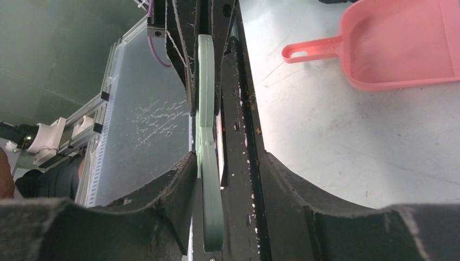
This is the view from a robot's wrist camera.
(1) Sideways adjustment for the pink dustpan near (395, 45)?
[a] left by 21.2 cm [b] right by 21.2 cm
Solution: [b] right by 21.2 cm
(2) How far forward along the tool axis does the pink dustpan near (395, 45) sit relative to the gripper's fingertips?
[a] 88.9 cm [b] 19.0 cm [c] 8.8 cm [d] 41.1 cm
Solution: [b] 19.0 cm
